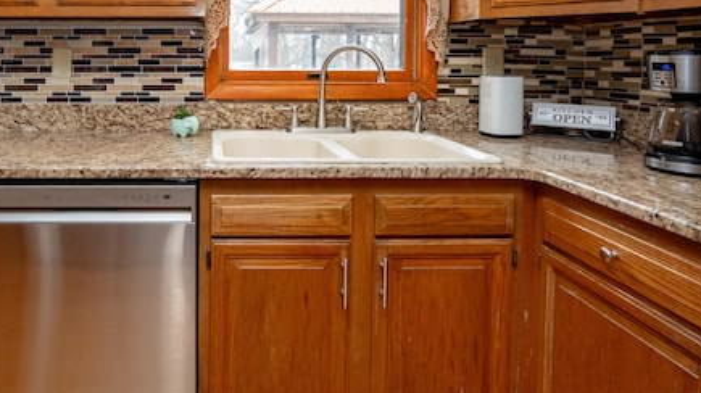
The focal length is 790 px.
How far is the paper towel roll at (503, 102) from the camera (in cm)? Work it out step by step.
Endpoints: (500, 75), (500, 137)
Actual span ≈ 20.7 cm
Apparent span = 137 − 75 = 62 px
Depth = focal length × actual span / apparent span = 790 × 20.7 / 62 = 263.8 cm
